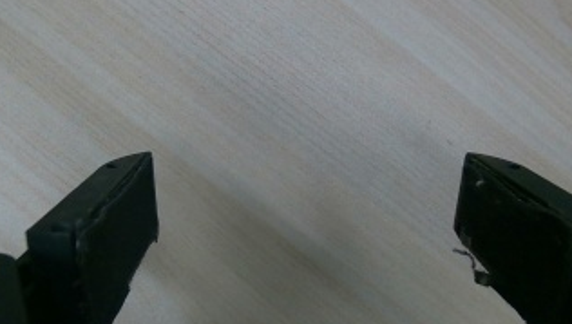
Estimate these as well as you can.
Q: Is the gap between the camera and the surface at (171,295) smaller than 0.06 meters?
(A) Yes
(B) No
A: (B)
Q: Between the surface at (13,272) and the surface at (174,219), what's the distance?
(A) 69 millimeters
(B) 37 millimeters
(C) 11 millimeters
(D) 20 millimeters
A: (A)
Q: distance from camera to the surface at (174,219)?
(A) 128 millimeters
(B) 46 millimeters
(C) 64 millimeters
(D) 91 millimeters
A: (A)
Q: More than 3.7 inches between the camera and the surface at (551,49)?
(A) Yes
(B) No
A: (A)
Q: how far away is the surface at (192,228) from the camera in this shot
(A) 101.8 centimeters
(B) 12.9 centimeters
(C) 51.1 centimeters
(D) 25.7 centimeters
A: (B)
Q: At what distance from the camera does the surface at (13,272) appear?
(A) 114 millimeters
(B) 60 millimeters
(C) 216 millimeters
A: (B)
